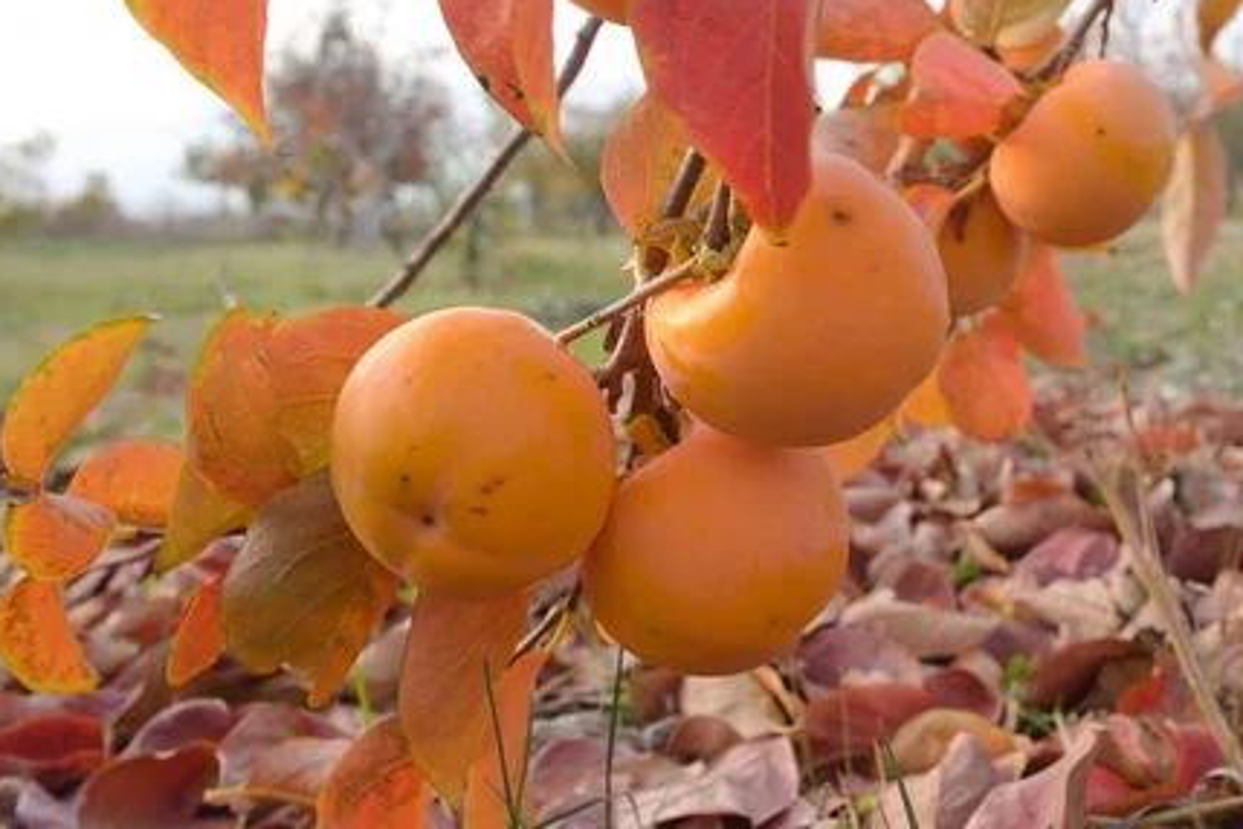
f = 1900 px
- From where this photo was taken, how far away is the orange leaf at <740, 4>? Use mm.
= 402
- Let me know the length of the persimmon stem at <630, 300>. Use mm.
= 41
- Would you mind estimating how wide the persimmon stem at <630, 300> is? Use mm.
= 4
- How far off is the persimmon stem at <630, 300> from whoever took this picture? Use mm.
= 483
